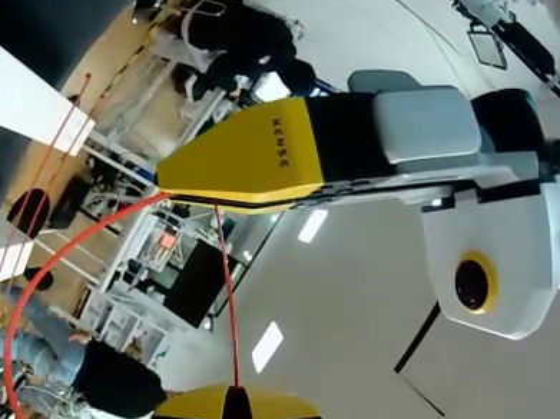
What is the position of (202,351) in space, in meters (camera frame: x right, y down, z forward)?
(-1.266, 2.365, 4.546)

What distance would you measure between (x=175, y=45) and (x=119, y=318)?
12.629ft

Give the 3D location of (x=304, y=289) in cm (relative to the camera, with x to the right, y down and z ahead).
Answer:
(32.7, 102.3, 380.3)

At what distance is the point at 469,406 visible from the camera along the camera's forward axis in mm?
1078

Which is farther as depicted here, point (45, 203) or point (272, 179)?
point (45, 203)

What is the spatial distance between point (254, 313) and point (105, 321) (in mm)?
2425

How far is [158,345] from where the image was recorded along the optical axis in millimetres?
4022

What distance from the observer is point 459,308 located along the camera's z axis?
0.126m

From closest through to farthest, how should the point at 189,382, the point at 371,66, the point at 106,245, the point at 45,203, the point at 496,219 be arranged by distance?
the point at 496,219
the point at 45,203
the point at 371,66
the point at 106,245
the point at 189,382

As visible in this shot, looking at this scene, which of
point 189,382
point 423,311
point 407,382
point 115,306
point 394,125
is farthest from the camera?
point 189,382

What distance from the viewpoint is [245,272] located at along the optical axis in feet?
20.410

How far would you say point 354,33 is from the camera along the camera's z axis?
2501mm

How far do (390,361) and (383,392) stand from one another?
0.769 ft

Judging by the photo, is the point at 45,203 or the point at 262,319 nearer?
the point at 45,203

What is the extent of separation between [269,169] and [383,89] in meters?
0.049

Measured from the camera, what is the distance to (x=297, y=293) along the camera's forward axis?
3.884 metres

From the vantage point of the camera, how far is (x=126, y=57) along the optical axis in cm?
171.1

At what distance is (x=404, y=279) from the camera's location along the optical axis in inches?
89.50

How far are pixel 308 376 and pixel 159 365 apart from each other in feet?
9.894

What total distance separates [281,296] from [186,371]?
2115mm

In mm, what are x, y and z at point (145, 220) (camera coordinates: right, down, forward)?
(-867, 58, 1824)

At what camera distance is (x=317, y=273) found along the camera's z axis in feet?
12.355

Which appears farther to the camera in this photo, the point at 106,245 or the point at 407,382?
the point at 106,245
